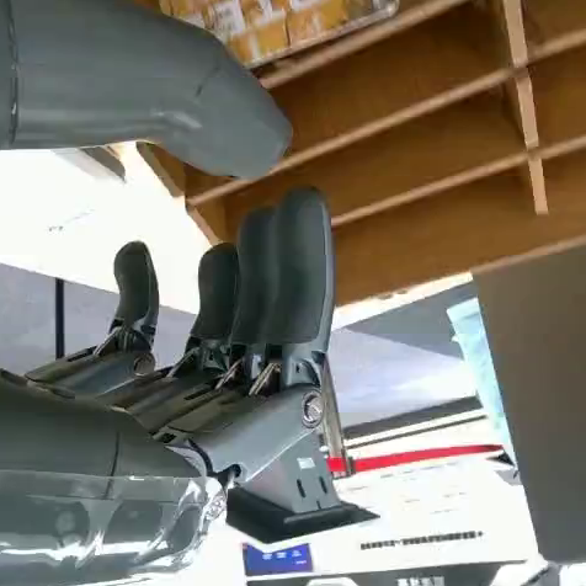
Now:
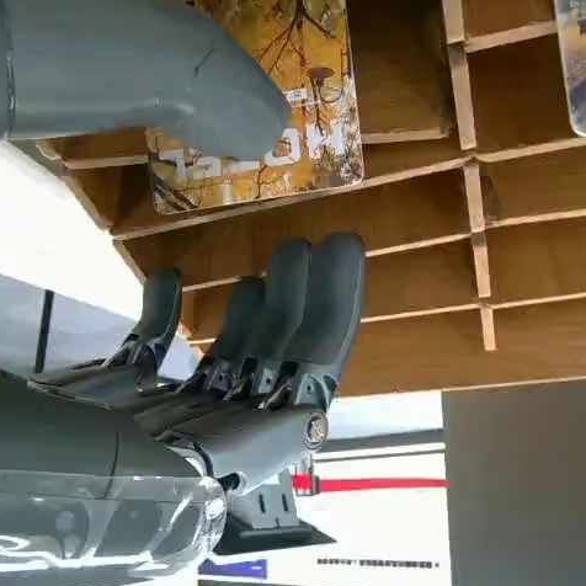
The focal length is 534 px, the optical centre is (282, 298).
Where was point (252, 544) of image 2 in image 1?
[297, 529]
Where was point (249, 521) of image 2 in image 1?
[289, 506]
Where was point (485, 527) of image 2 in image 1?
[554, 435]
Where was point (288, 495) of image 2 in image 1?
[325, 477]
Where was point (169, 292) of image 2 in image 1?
moved
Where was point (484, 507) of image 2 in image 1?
[549, 416]
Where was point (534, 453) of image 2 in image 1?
out of view
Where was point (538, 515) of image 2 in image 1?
out of view
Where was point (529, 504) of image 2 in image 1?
out of view
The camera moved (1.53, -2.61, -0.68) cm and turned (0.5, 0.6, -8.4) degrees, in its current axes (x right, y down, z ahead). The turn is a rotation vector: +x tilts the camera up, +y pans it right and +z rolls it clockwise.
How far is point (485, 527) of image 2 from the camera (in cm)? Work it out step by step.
In image 1: (554, 435)
Lens distortion: small
With the camera's turn undone = (554, 435) rotated by (-0.5, -0.6, 8.4) degrees = (525, 477)
Disparity in y = 477 - 527 = -50 px
Pixels from centre = 477 - 298 = 179 px
Depth = (focal length * move down - pixels from centre * move ahead) / disparity = (534 * (-2.61) - 179 * (-0.68)) / (-50) = (-1393.74 - (-121.72)) / (-50) = -1272.02 / (-50) = 25.4 cm
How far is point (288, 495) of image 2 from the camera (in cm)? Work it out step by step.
In image 1: (325, 477)
Lens distortion: small
With the camera's turn undone = (325, 477) rotated by (-0.5, -0.6, 8.4) degrees = (293, 486)
Disparity in y = 486 - 495 = -9 px, too small to triangulate
Depth ~ 142.2 cm
